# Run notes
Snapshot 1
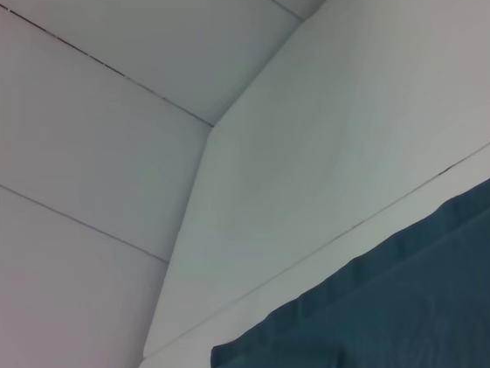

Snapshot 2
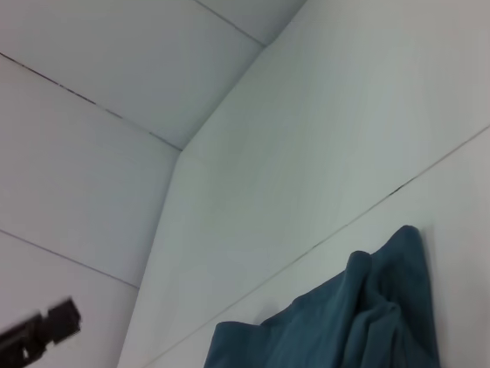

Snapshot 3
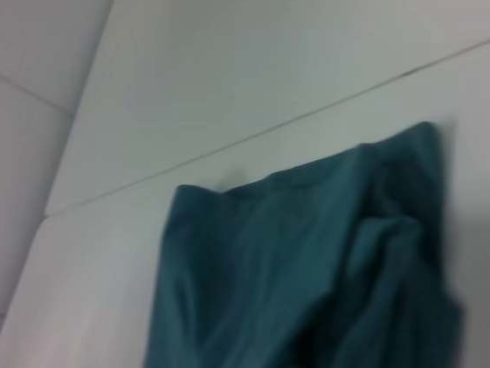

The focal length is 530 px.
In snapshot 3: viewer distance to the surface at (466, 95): 353 millimeters
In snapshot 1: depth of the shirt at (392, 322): 413 millimeters
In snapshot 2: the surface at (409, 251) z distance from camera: 403 millimeters
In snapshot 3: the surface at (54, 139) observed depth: 995 millimeters
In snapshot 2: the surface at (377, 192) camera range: 483 millimeters
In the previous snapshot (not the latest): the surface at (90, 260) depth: 1087 millimeters
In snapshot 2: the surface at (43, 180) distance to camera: 1096 millimeters
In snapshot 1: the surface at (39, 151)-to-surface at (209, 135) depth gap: 252 millimeters
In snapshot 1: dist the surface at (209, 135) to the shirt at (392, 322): 954 millimeters
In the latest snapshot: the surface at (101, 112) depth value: 899 millimeters
